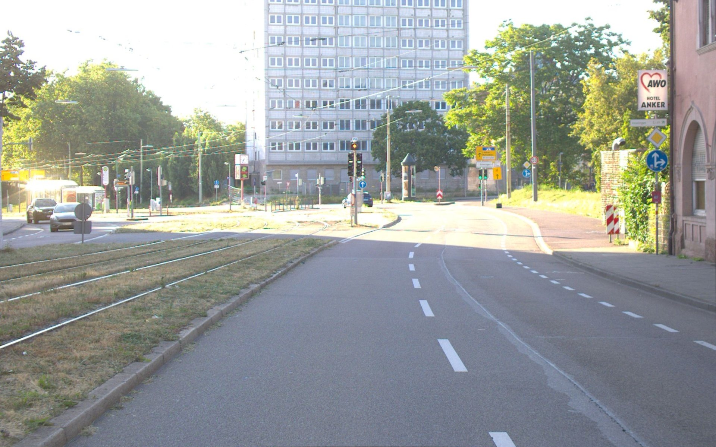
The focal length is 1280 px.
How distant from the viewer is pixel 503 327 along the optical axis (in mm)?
16636

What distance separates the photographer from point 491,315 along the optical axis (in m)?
18.6

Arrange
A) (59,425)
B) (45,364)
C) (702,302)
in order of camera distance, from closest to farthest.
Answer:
(59,425)
(45,364)
(702,302)

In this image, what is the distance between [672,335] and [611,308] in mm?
4191

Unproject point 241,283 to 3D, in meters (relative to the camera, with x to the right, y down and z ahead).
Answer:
(-2.01, 1.12, 22.36)

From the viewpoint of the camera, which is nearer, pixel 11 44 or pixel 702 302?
pixel 702 302

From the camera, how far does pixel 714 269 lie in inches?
1167

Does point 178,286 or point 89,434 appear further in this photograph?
point 178,286

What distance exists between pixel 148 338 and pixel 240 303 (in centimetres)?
582

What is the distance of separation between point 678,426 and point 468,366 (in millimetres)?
3588

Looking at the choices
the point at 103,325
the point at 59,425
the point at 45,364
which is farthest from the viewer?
the point at 103,325

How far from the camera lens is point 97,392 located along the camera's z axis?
9717 mm

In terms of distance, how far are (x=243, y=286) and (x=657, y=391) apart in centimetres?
1162

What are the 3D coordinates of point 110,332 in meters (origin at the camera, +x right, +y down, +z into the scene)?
(-2.60, 1.20, 13.52)

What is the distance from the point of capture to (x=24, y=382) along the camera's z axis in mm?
9827

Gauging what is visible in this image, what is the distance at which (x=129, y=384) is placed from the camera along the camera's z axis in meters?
10.3

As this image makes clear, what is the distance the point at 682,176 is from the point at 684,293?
12.8 metres

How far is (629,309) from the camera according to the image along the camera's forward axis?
20.1 metres

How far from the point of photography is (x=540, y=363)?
1273 centimetres

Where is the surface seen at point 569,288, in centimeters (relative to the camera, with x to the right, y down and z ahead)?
(427, 137, 2551)

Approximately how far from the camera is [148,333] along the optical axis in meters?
13.5

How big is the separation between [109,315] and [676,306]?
9.97 meters

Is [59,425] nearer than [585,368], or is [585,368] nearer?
[59,425]
